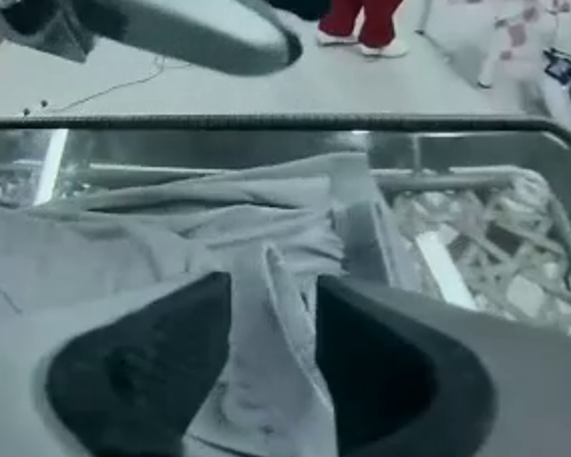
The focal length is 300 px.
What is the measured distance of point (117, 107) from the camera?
122.3 centimetres

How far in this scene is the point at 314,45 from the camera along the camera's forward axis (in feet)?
4.552

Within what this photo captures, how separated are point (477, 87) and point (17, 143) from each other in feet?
5.463

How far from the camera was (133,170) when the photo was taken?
223mm

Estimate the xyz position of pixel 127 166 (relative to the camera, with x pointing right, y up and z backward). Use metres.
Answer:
(-0.128, 0.045, -0.225)

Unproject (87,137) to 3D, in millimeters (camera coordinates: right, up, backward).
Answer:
(-184, 73, -239)

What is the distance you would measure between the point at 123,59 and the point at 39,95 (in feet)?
1.764

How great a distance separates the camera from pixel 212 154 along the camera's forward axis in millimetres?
226

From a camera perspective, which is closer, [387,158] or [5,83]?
[387,158]

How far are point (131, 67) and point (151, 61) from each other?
117 millimetres

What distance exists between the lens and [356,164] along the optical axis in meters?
0.208

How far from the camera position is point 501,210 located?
0.199 meters

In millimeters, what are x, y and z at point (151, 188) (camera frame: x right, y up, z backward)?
(-97, 25, -209)

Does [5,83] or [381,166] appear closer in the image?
[381,166]

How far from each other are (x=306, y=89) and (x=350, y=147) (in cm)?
116.7

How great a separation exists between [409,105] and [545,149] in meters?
1.128

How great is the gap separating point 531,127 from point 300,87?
1180mm

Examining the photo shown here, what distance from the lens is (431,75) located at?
1.271 meters

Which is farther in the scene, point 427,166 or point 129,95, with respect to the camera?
point 129,95

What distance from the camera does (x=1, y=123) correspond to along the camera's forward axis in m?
0.245

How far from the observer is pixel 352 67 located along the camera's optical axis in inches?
51.30
